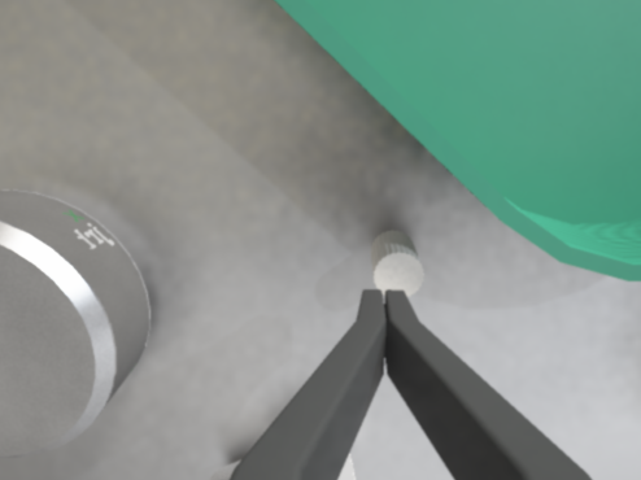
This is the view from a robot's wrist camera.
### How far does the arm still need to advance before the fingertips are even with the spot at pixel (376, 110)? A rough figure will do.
4 centimeters.

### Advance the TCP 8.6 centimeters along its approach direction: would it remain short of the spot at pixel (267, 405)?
Nope.

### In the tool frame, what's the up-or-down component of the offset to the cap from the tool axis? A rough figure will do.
1 centimeter up.

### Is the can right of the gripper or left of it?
Left.

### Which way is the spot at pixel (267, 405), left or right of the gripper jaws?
Left.

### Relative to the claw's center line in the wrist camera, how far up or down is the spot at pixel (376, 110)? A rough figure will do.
5 centimeters up.

